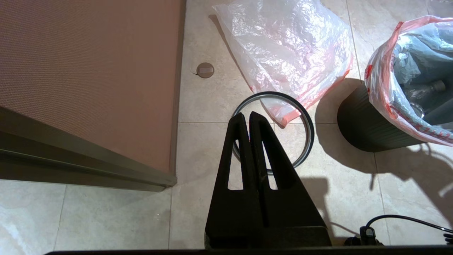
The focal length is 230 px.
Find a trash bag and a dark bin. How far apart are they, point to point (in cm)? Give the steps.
Trash bag: at (288, 37), depth ≈ 78.4 cm
Dark bin: at (370, 133), depth ≈ 60.1 cm
Gap across the image ≈ 36.5 cm
Depth gap = 78.4 - 60.1 = 18.3 cm
Distance = √(gap across the image² + depth gap²) = √(36.5² + 18.3²) = 40.8 cm
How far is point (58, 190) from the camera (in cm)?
67.5
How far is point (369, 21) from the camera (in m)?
0.82
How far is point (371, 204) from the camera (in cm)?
67.3
